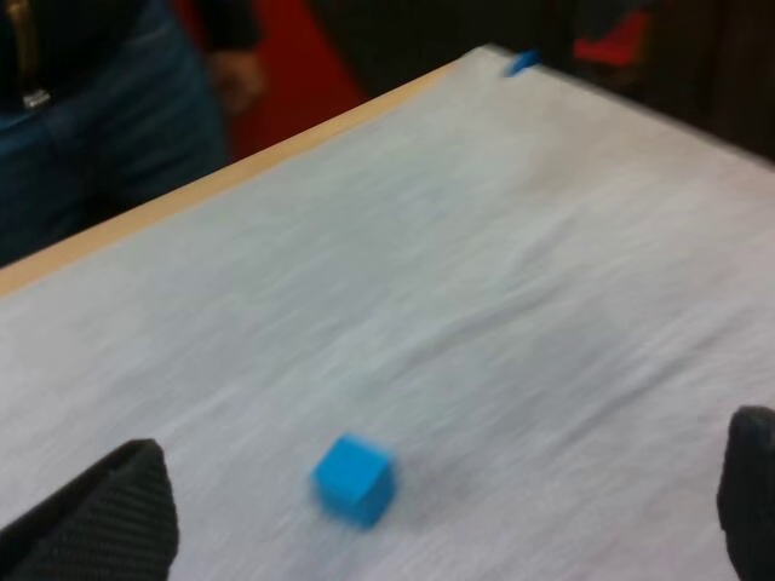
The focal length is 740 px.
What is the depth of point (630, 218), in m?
0.64
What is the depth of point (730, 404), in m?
0.48
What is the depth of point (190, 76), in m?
0.82
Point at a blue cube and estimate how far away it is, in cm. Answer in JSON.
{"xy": [355, 478], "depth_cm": 42.7}
